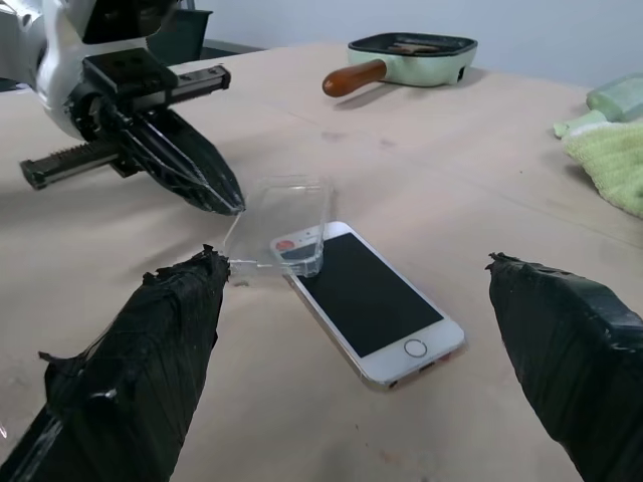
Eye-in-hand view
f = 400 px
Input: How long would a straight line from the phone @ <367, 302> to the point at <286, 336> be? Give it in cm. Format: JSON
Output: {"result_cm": 4.3}
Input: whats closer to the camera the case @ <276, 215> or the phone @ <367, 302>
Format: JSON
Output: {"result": "phone"}
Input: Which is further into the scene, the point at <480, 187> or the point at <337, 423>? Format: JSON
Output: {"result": "point at <480, 187>"}
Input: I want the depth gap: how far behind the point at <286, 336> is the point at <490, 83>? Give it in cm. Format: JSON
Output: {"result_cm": 33.2}
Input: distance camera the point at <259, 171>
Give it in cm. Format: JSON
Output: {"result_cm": 32.3}
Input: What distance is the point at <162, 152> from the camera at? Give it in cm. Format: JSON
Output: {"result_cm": 19.5}
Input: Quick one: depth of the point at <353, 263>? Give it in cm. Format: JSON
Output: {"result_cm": 22.3}
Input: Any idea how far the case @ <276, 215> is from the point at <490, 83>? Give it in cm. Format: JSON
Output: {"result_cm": 40.7}
